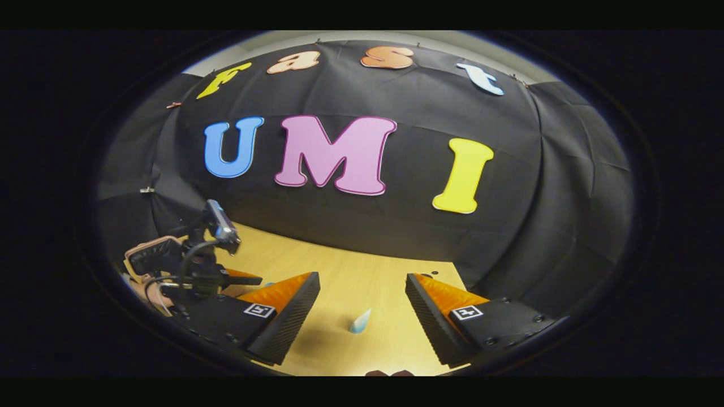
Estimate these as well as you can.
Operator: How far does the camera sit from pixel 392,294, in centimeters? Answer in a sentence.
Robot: Seen from the camera, pixel 392,294 lies at a depth of 44.4 centimeters.
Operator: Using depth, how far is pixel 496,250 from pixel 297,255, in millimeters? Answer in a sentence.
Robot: The Euclidean distance from pixel 496,250 to pixel 297,255 measures 830 millimeters.
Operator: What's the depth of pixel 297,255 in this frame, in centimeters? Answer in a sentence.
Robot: Looking through the camera, pixel 297,255 is about 59.2 centimeters away.
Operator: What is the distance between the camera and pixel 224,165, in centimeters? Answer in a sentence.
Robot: Looking through the camera, pixel 224,165 is about 53.2 centimeters away.
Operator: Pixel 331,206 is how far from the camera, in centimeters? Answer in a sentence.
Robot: Relative to the camera, pixel 331,206 sits at a depth of 57.9 centimeters.
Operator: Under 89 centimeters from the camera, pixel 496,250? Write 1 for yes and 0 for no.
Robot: 1
